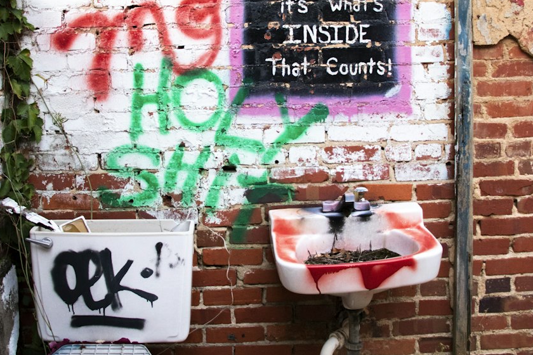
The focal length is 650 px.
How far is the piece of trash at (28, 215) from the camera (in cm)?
245.1
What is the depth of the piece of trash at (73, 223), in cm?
252.9
